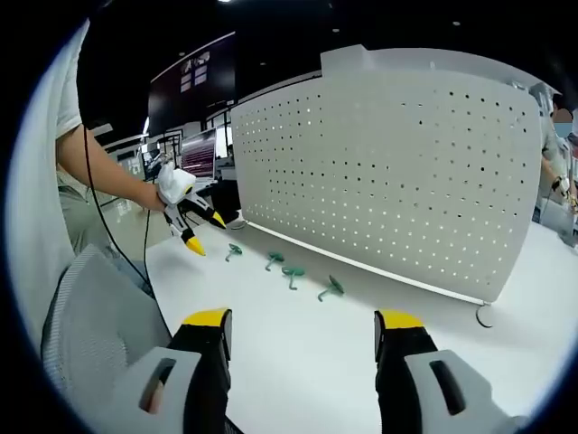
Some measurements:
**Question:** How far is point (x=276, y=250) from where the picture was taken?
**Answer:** Maybe 45.6 centimetres.

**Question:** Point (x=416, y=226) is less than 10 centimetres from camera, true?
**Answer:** No

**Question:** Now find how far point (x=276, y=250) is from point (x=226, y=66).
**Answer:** Close to 69.7 centimetres.

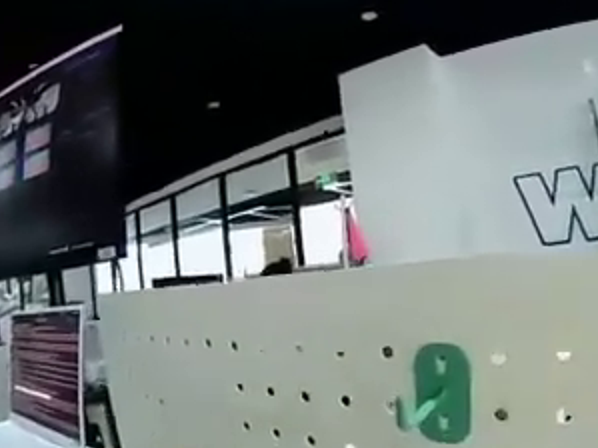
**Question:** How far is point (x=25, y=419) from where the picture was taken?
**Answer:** Maybe 64.8 centimetres.

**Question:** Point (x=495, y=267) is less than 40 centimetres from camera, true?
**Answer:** Yes

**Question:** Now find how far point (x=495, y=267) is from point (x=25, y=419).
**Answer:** Close to 87.9 centimetres.

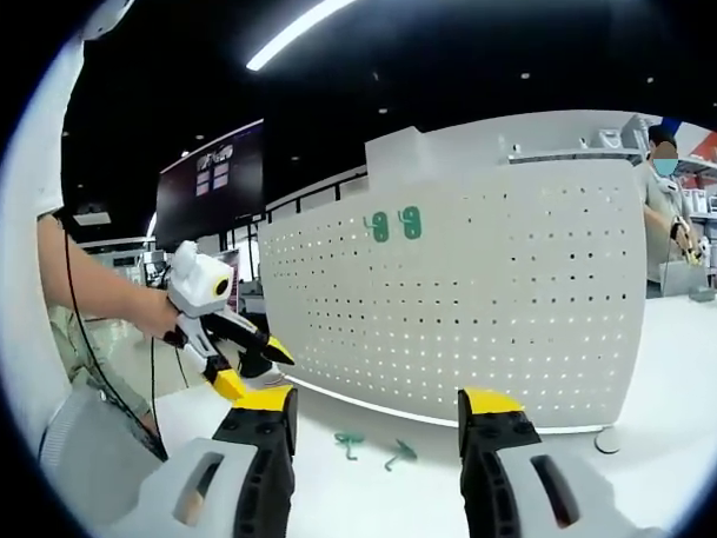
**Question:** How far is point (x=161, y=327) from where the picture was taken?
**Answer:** Maybe 23.3 centimetres.

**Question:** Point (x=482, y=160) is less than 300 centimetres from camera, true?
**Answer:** Yes

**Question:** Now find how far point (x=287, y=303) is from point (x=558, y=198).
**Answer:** Close to 51.3 centimetres.

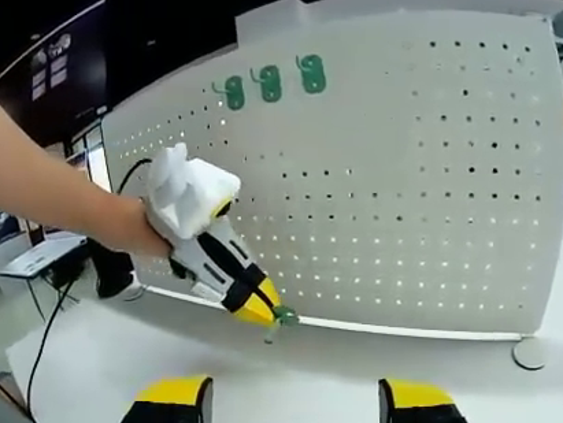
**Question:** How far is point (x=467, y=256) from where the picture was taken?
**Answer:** Maybe 26.1 centimetres.

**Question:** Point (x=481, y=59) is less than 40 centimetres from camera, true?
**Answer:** Yes

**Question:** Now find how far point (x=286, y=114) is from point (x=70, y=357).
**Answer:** Close to 49.2 centimetres.

